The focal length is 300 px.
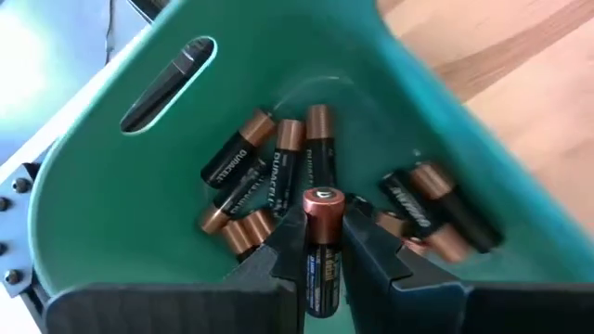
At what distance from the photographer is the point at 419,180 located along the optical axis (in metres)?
0.14

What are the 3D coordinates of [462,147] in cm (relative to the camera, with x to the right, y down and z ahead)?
(6.1, -0.8, 11.2)

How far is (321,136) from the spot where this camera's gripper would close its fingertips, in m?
0.05

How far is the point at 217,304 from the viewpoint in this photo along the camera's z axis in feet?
0.11

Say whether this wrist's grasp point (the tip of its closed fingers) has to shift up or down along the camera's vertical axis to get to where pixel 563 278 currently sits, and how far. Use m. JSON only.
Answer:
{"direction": "down", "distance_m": 0.027}

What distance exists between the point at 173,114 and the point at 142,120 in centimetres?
1.2

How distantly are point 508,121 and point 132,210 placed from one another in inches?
6.99

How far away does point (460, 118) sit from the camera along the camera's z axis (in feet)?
0.32

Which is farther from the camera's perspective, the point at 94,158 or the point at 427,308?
the point at 94,158

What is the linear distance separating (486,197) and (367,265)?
8.7 cm

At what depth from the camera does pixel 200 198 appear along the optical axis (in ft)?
0.54

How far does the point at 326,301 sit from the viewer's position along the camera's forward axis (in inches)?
3.95

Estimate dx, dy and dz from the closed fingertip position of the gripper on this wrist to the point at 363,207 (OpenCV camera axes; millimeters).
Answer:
(22, 0, 39)

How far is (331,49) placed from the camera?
0.436 ft

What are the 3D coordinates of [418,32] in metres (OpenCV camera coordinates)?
(0.058, -0.067, 0.146)

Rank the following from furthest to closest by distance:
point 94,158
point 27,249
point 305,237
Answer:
point 27,249 > point 94,158 > point 305,237

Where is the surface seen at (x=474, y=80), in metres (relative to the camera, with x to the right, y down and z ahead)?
(0.084, -0.043, 0.142)

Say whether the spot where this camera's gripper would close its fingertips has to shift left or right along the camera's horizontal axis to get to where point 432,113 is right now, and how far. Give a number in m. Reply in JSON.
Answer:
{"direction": "right", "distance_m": 0.039}

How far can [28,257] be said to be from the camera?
0.594 ft

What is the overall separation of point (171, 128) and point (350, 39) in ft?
0.27

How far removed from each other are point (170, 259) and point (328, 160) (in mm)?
91

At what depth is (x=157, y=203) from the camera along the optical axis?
144 mm

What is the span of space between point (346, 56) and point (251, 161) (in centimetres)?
7.0

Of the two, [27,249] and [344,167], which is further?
[27,249]

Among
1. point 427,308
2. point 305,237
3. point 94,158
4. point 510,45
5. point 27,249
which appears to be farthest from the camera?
point 27,249

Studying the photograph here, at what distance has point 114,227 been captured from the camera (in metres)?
0.13

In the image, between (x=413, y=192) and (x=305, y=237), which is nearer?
(x=305, y=237)
